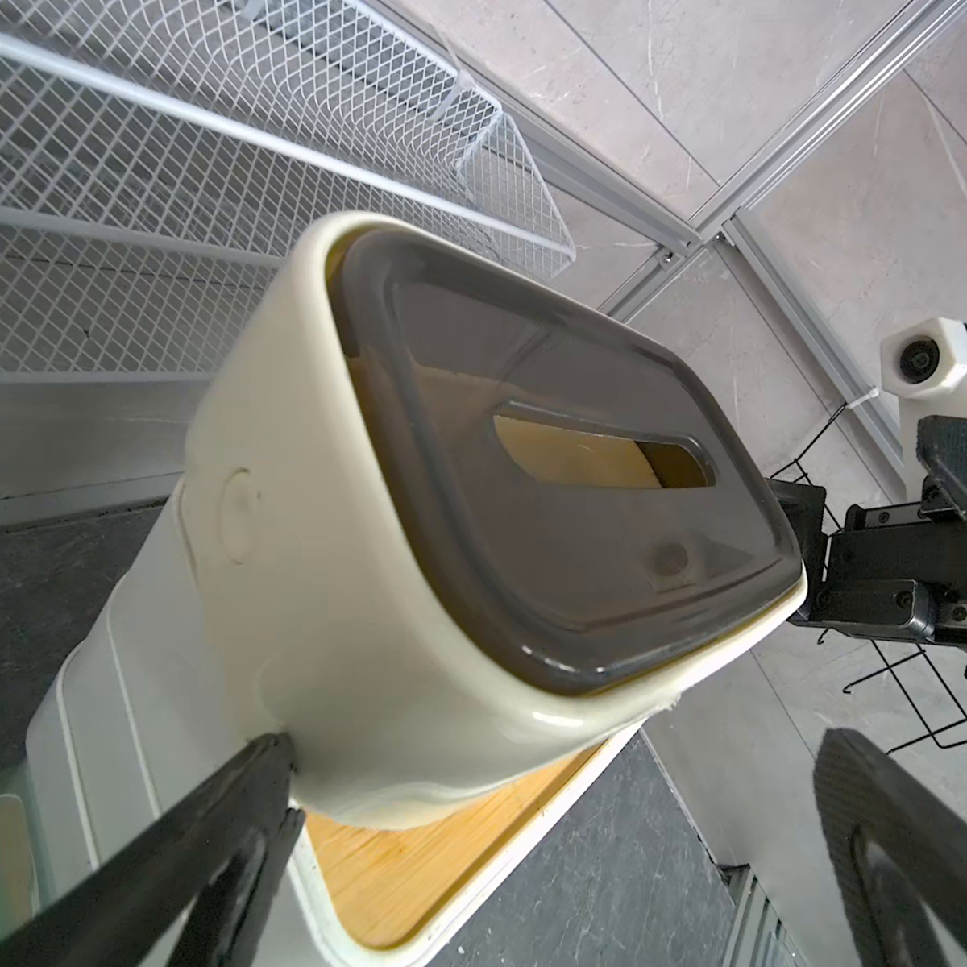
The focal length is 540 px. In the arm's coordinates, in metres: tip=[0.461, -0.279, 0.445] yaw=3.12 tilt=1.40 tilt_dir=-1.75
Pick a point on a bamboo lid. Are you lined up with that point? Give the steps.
Bamboo lid: at (424, 854)
Where the gripper would land, going straight down: (399, 852)
Error right in the picture ≈ 0.006 m
Error up in the picture ≈ 0.001 m
Picture right, in the arm's axes = (cos(yaw), sin(yaw)) = (cos(3.12), sin(3.12)) = (-1.000, 0.022)
Picture up, in the arm's axes = (-sin(yaw), cos(yaw)) = (-0.022, -1.000)
Move = error right × picture right + error up × picture up = 0.006 × (-1.000, 0.022) + 0.001 × (-0.022, -1.000) = (-0.006, -0.001) m
Target = tip + move = (0.461, -0.279) + (-0.006, -0.001) = (0.455, -0.280) m
Distance to move = √((-0.006)² + (-0.001)²) = 0.006 m
Lined up (within 0.02 m)? 0.006 < 0.02, so yes
